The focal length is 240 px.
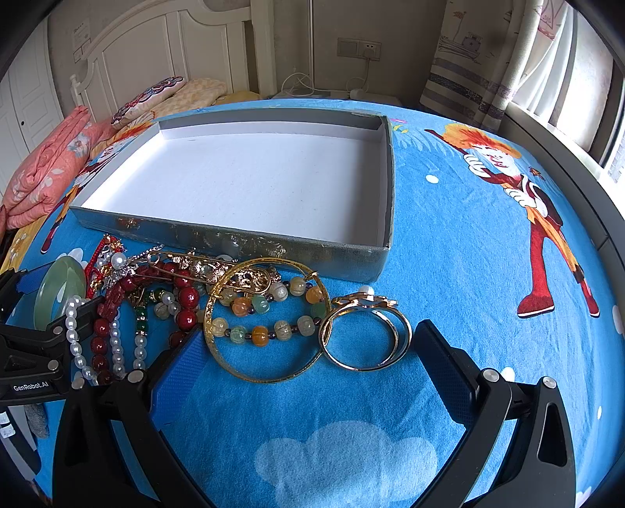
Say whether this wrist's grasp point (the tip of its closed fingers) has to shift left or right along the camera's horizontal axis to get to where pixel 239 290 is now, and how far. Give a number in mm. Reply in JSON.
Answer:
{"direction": "left", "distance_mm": 39}

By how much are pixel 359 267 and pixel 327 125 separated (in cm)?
17.5

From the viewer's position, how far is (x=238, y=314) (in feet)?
0.379

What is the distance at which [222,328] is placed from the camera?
0.110 metres

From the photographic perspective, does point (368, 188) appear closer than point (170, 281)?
No

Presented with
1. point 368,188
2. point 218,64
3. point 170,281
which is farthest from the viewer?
point 218,64

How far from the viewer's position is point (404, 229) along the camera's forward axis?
154 millimetres

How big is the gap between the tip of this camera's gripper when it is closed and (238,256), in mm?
58

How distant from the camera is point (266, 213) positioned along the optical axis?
16.1 cm

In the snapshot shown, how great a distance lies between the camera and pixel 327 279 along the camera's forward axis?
0.433 feet

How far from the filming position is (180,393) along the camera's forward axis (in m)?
0.072

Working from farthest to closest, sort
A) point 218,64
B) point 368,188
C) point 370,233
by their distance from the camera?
point 218,64
point 368,188
point 370,233

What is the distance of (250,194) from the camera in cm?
17.4

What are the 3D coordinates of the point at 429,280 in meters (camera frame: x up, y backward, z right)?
(-0.013, -0.131, 0.068)

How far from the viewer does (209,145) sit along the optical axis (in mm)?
229

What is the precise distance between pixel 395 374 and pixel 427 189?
0.493ft

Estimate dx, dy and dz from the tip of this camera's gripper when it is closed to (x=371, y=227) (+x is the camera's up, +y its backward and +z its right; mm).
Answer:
(56, -20, 35)

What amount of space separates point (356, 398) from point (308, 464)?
0.128ft

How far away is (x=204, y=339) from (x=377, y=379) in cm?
8.5

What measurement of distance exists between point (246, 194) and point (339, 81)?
0.955 meters

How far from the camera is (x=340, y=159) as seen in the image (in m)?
0.200

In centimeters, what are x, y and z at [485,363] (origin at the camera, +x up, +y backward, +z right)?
(-5.8, -9.8, 9.4)

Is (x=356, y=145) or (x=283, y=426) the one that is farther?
(x=356, y=145)

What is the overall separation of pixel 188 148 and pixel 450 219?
277 millimetres

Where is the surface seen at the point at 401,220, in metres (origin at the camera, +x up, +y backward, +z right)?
(0.026, -0.159, 0.061)

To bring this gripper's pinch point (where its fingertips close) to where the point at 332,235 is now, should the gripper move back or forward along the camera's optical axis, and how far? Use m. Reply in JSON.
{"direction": "forward", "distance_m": 0.019}

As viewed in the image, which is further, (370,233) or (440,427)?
(370,233)
